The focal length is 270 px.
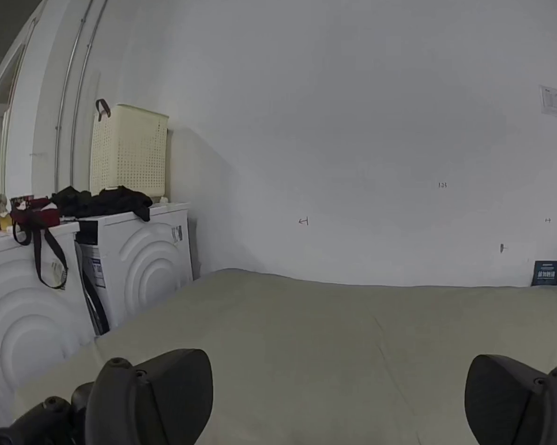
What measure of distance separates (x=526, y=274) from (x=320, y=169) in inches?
46.07

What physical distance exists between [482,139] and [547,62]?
2.263 ft

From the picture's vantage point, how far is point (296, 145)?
4.057 feet

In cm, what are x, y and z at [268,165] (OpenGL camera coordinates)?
(-5.2, 27.6, -129.6)

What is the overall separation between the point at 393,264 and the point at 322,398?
825 millimetres

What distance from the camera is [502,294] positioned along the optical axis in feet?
2.67

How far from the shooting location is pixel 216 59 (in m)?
1.34

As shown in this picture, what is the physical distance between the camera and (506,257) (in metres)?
0.93

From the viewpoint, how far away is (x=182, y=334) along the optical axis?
73.1cm

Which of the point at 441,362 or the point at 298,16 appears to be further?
the point at 298,16

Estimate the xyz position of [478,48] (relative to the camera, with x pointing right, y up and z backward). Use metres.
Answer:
(0.904, 0.896, -0.861)

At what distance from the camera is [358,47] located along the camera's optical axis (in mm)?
1074

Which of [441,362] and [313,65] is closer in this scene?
[441,362]

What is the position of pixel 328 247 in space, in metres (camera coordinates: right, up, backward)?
(0.233, -0.119, -1.232)

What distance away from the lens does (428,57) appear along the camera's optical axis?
3.162 feet

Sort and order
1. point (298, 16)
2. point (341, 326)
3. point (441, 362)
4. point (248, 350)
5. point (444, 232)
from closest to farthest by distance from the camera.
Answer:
point (441, 362), point (248, 350), point (341, 326), point (444, 232), point (298, 16)

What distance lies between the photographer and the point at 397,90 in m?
1.04

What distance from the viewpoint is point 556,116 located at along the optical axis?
2.447ft

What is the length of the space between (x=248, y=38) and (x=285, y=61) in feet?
0.97

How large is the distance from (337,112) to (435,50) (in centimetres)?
58.0

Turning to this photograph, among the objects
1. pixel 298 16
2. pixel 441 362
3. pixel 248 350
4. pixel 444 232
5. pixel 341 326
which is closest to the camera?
pixel 441 362

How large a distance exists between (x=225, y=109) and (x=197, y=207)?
54.9 centimetres

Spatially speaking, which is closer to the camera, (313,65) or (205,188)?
(313,65)
